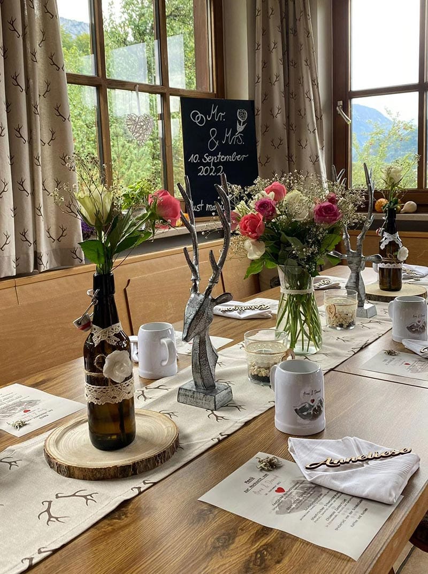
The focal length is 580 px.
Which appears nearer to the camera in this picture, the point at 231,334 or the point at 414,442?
the point at 414,442

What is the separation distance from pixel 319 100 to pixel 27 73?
2.08m

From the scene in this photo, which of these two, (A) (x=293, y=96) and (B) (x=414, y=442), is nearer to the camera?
(B) (x=414, y=442)

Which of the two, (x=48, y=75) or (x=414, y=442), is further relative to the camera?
(x=48, y=75)

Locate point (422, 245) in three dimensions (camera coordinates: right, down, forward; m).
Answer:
(1.33, -0.26, 3.65)

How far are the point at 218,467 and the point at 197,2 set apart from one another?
3.30m

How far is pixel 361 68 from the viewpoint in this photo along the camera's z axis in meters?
3.97

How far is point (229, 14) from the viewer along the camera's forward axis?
367cm

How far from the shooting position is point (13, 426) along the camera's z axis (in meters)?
1.14

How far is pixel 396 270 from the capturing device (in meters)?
2.19

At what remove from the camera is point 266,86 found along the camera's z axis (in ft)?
11.9

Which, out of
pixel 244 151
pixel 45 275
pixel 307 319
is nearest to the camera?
pixel 307 319

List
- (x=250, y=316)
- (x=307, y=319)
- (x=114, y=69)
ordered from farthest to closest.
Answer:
(x=114, y=69), (x=250, y=316), (x=307, y=319)

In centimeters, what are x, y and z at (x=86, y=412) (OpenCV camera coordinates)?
(-26, 26, 117)

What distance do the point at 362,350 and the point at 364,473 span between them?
0.70m

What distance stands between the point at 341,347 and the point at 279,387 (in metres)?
0.57

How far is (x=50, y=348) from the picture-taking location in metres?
2.39

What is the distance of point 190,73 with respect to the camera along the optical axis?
3.54 meters

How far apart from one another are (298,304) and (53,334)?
1.26 metres

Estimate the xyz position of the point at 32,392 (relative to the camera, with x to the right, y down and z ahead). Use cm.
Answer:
(-42, 25, 134)

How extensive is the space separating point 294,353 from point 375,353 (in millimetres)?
216

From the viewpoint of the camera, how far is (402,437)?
1027 mm

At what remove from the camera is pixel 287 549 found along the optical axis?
2.43ft
